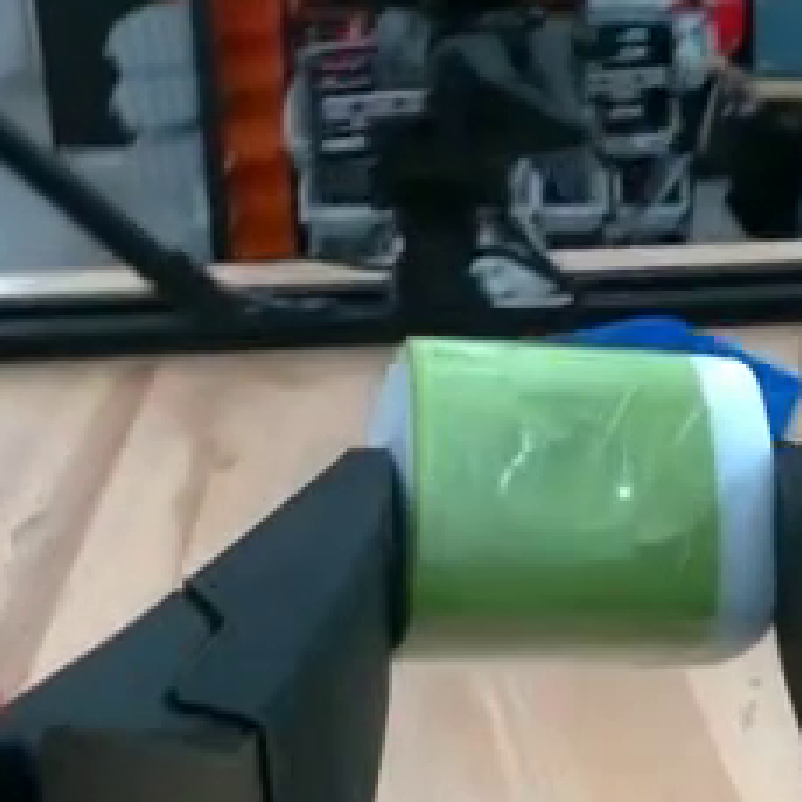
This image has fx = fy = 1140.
In this image, is the green roll narrower than 0.07 m? Answer yes or no.

Yes

Tell me the distance from the viewpoint to the green roll. Measure in metres. Leave out the unit.

0.095

